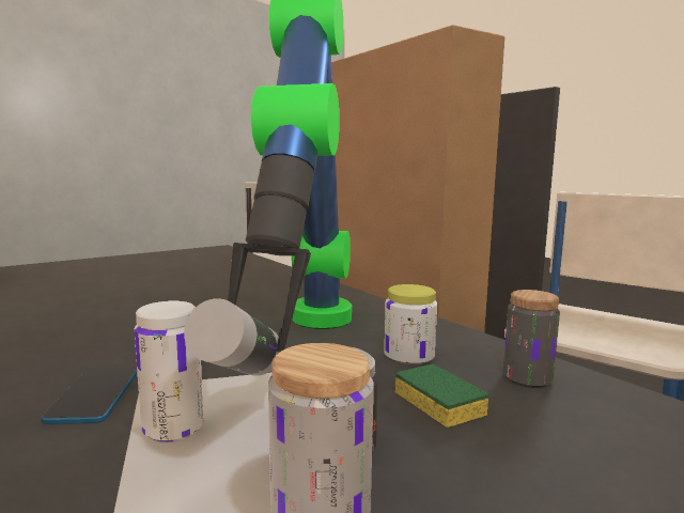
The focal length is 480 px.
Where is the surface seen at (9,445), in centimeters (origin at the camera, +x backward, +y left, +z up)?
(-51.4, 37.2, -21.1)

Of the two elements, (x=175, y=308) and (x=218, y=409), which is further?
(x=218, y=409)

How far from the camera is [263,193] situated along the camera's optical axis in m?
0.586

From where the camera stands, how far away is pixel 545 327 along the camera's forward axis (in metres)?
0.675

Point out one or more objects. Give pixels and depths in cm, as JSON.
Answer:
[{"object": "jar", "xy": [410, 324], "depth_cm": 74.5}, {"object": "bottle", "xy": [230, 338], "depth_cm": 44.2}]

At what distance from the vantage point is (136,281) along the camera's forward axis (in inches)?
49.55

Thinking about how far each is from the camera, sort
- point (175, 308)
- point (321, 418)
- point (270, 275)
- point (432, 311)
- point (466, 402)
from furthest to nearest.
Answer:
point (270, 275)
point (432, 311)
point (466, 402)
point (175, 308)
point (321, 418)

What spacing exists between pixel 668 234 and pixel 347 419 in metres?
1.524

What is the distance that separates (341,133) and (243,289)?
74.6 cm

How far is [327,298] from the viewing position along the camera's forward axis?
0.931 meters

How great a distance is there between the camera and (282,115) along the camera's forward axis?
604 mm

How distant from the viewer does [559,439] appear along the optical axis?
0.569 metres

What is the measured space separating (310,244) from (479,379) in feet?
1.237

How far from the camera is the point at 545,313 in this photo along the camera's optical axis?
67.4 centimetres

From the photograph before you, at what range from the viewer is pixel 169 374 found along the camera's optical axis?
51.2cm

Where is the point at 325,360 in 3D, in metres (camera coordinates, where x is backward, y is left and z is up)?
(-0.400, 0.014, -0.086)

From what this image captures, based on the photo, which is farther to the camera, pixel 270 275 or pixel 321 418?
pixel 270 275

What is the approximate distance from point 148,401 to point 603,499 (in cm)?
46.4
